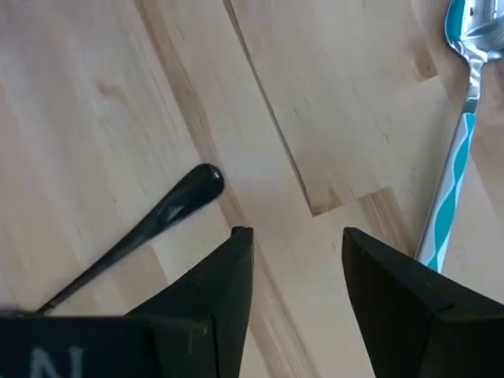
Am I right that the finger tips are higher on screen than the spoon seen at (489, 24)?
No.
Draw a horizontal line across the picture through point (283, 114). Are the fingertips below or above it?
Below.
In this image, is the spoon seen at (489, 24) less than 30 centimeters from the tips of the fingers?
Yes.
